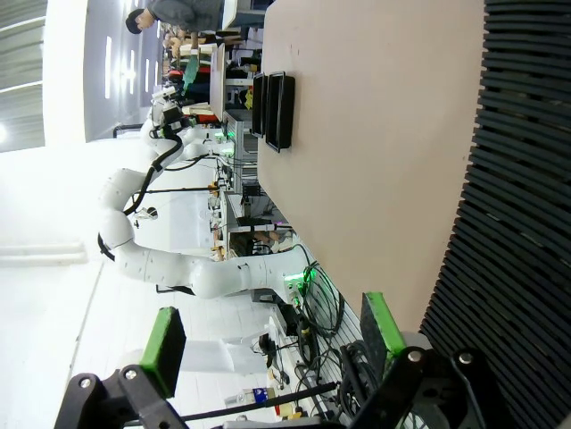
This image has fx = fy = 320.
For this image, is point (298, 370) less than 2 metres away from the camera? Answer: Yes
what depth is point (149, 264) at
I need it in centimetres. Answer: 94.7
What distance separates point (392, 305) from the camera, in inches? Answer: 15.4
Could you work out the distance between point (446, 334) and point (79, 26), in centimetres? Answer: 462.4
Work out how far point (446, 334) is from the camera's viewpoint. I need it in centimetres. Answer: 26.6
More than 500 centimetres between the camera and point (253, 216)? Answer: No
